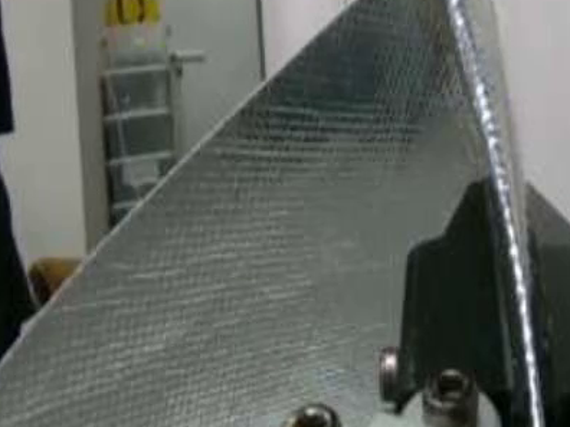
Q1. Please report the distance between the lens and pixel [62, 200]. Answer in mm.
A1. Approximately 3387 millimetres

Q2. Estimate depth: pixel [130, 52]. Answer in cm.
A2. Approximately 411.5 centimetres

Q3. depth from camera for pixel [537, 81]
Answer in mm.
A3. Approximately 1414 millimetres

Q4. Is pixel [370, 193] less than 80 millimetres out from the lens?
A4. No

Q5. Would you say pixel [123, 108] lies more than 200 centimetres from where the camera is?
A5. Yes

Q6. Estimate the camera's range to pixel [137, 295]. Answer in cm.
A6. Approximately 17.8 centimetres

